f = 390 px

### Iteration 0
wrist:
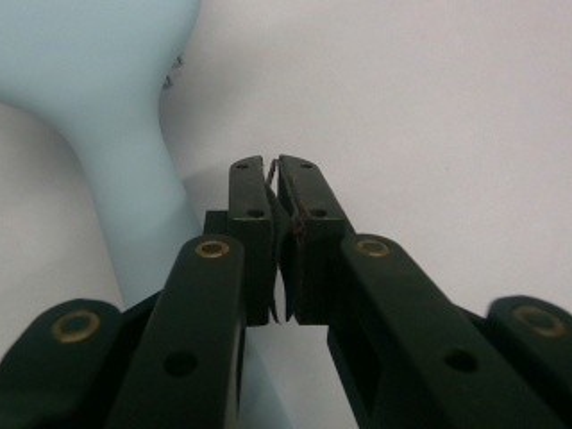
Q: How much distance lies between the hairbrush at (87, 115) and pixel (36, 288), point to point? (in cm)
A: 5.4 centimeters

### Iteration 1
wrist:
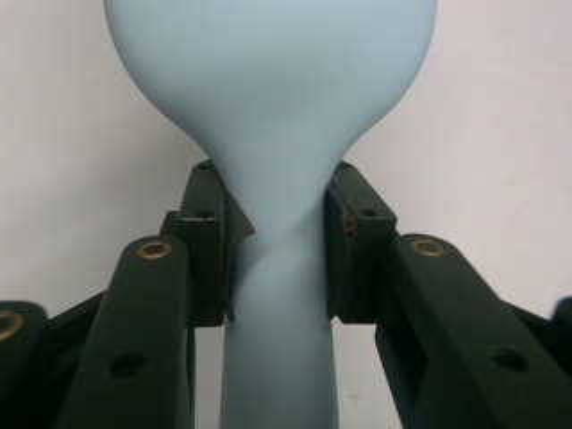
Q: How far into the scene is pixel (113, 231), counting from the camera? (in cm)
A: 14.9 centimeters

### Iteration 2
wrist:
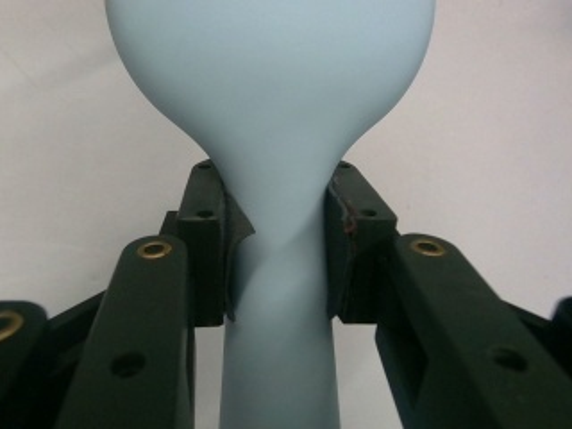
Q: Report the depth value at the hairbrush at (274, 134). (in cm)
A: 7.9 centimeters
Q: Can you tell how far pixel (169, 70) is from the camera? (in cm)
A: 7.2 centimeters
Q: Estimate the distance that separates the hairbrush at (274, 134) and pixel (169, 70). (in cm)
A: 2.4 centimeters

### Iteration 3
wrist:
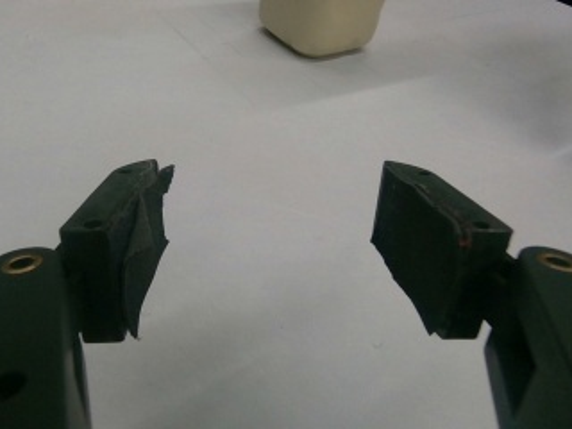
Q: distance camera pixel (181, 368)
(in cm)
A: 13.3 centimeters
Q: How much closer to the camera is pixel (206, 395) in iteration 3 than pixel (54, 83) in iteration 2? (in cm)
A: 6.4 centimeters
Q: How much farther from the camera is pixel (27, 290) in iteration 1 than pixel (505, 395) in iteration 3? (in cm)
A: 6.8 centimeters
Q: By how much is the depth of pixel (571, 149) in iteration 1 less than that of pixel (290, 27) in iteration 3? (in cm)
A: 10.6 centimeters
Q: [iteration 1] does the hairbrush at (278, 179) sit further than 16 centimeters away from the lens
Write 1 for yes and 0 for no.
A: 0
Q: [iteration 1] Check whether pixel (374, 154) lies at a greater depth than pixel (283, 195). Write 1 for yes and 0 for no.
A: 1
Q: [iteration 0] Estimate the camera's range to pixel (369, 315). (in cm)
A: 6.4 centimeters
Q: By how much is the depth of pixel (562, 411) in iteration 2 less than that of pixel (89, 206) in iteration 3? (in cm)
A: 3.6 centimeters
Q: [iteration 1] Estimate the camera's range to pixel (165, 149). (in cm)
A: 16.2 centimeters
